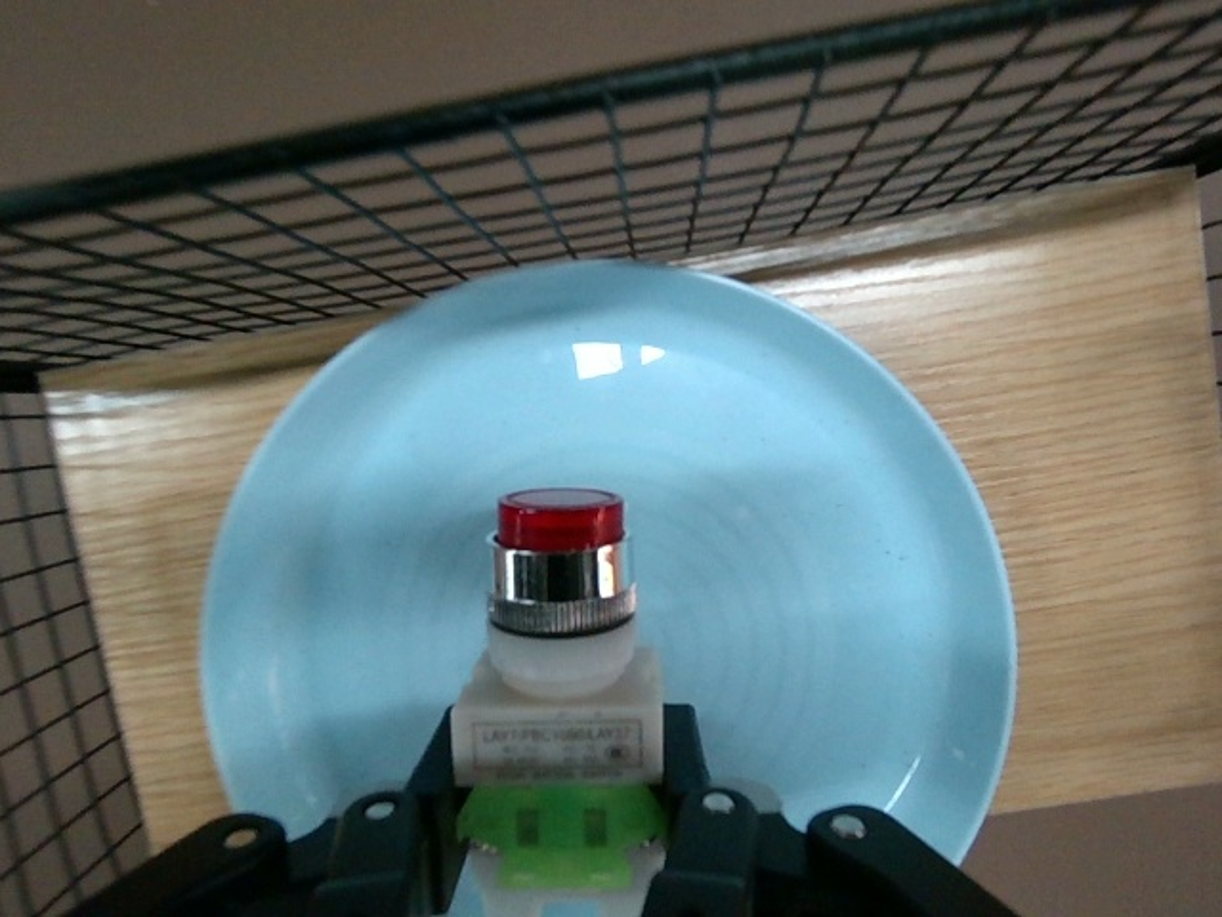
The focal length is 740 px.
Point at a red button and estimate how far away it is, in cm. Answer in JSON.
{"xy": [548, 516], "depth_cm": 13.4}
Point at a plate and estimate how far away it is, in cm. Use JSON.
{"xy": [829, 616], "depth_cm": 18.2}
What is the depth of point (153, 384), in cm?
18.8
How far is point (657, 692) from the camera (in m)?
0.134
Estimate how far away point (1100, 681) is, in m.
0.193
